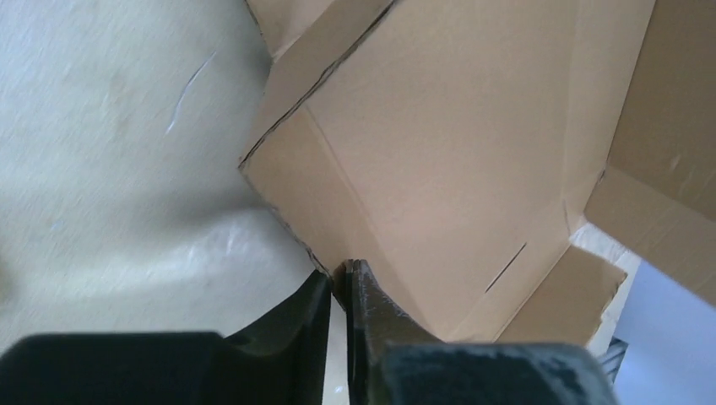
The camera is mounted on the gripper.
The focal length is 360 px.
pixel column 666, row 210 distance from viewpoint: 30.7 centimetres
pixel column 22, row 135 depth (from camera): 12.1 centimetres
depth to pixel column 14, row 176: 12.3 centimetres
how much farther pixel column 619, row 259 is than pixel column 436, row 217: 26.9 centimetres
